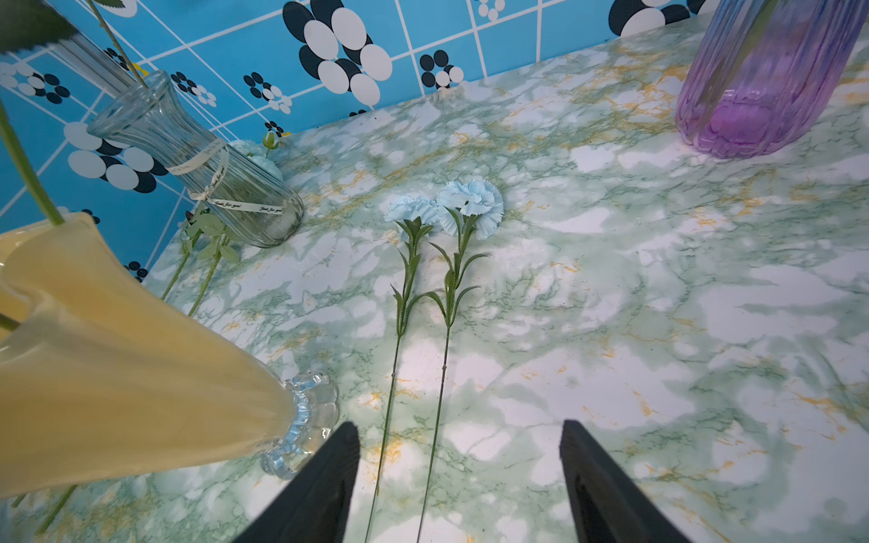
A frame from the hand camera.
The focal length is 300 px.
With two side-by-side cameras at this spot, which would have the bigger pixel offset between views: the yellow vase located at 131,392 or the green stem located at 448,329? the yellow vase
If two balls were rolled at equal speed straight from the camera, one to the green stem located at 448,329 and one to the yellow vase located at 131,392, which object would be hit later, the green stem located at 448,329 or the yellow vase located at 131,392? the green stem
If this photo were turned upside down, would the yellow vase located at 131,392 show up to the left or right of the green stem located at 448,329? right
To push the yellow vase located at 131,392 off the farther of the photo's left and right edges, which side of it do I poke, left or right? left
